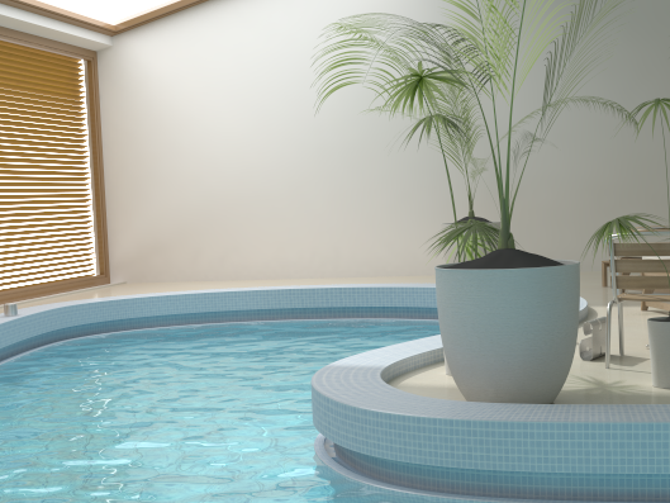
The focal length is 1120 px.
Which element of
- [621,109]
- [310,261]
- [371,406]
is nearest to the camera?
[371,406]

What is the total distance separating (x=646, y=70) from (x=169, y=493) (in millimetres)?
9702

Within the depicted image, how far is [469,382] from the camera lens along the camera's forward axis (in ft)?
16.6

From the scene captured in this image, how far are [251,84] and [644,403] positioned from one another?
31.9 ft

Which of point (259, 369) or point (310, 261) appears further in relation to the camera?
point (310, 261)

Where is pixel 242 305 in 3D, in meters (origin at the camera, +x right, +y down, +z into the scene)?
(-0.96, 0.57, 11.59)

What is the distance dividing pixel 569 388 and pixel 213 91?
945 cm

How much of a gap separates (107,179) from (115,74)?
135 centimetres

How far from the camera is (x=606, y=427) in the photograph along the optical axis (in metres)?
4.33

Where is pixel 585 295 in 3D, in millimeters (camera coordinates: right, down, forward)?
(2280, 406, 10265)

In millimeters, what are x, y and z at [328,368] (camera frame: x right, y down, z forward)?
(-34, 624, 5990)

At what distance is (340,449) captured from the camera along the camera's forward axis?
211 inches

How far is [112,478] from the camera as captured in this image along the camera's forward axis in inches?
202

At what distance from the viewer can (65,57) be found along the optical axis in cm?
1424

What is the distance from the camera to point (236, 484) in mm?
4918

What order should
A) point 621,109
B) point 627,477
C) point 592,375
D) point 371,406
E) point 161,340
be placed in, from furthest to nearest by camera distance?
1. point 621,109
2. point 161,340
3. point 592,375
4. point 371,406
5. point 627,477

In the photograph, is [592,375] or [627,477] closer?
[627,477]

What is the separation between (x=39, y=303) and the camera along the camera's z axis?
12.0 m

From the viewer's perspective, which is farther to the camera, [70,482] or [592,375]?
[592,375]

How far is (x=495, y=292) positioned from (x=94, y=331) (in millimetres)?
6917

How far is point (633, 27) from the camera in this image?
12963mm

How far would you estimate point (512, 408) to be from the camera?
4.66 metres

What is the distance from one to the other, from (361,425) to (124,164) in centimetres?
1028
